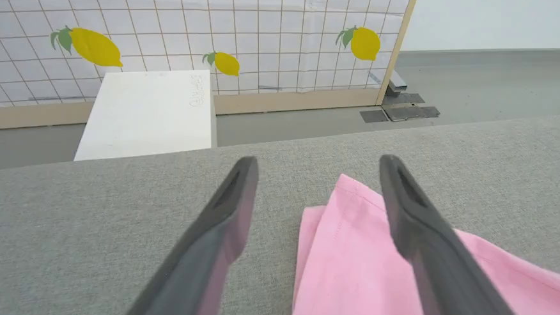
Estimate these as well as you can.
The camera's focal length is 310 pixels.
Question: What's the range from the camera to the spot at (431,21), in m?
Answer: 0.895

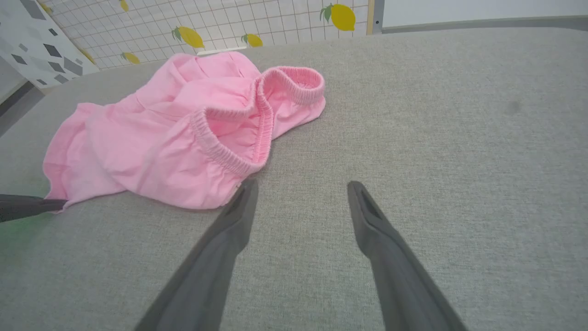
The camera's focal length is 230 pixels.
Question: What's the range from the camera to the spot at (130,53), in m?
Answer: 0.942

